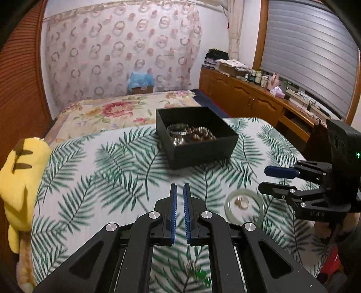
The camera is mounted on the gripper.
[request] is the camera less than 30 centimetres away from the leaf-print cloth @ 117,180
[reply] yes
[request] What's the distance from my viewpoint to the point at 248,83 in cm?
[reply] 133.9 centimetres
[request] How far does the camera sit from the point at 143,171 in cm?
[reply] 23.0 centimetres
